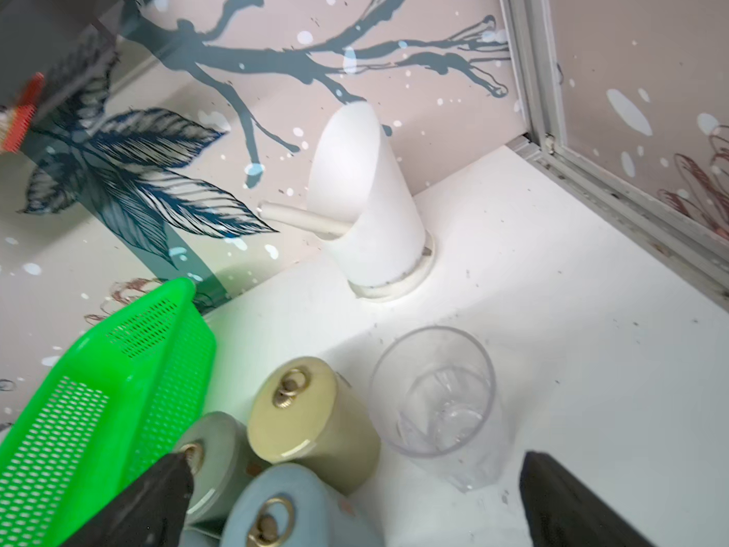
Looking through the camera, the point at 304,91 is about 48.9 cm away.
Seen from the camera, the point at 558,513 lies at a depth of 8.0 cm.
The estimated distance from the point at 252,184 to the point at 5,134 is 29.1 cm.
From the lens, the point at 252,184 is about 54.8 cm away.
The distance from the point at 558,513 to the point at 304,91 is 51.9 cm.
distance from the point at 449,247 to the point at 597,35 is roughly 25.1 cm
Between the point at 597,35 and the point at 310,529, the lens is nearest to the point at 310,529.
